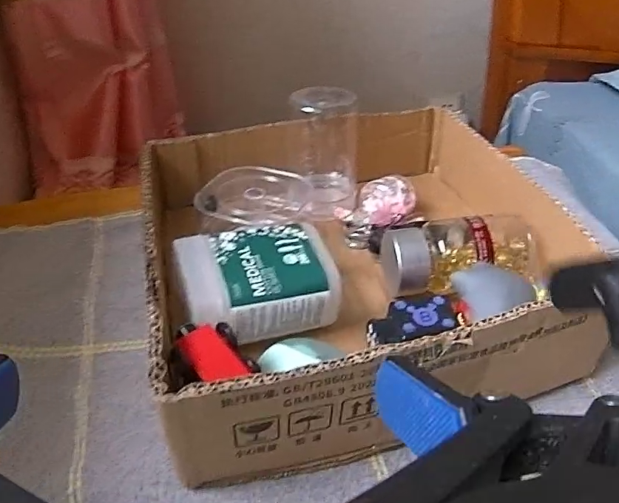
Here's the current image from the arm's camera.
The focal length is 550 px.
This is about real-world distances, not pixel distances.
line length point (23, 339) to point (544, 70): 41.5 in
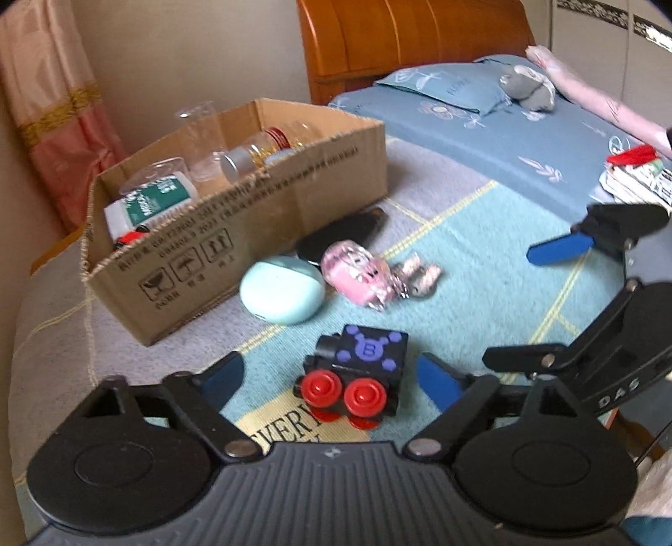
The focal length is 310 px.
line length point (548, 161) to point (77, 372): 34.1 in
